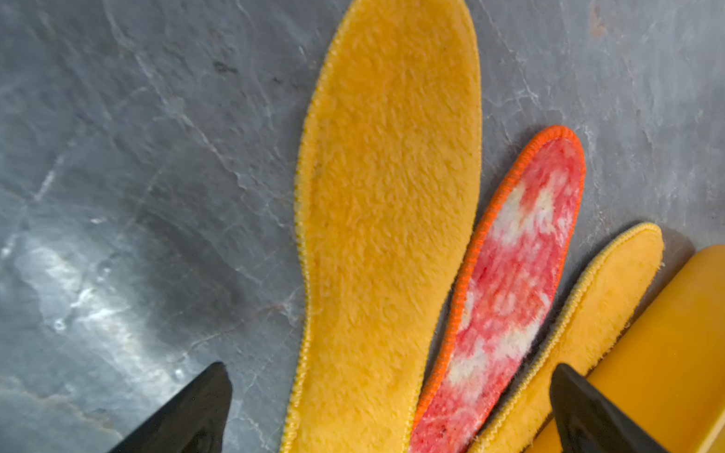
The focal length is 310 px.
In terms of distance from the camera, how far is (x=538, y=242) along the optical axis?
0.16 metres

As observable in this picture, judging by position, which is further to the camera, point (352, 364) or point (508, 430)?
point (508, 430)

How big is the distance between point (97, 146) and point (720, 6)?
34.8cm

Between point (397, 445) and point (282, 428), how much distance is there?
2.08 inches

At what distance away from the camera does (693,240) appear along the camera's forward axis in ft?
0.83

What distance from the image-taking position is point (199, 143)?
94 millimetres

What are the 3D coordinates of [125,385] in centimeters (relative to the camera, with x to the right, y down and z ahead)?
(-7.1, 4.4, 10.5)

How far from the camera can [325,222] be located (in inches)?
4.33

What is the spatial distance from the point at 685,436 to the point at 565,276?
0.10 m

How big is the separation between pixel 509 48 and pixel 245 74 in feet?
0.35

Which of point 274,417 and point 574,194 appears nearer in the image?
point 274,417

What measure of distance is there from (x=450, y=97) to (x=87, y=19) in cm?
10.6

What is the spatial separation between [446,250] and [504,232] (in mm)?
35

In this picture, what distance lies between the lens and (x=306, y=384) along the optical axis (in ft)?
0.41

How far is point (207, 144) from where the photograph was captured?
95mm

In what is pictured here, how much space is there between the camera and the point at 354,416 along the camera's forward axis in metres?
0.13

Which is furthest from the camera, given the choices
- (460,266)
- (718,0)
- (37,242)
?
(718,0)

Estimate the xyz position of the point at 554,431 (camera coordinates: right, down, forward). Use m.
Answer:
(0.054, 0.053, 0.085)

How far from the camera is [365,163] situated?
0.11m

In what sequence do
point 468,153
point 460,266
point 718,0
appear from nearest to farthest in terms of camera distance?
point 468,153 < point 460,266 < point 718,0

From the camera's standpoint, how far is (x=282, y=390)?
12.7cm

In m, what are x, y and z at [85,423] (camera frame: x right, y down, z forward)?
(-0.080, 0.053, 0.104)

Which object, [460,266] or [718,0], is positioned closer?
[460,266]
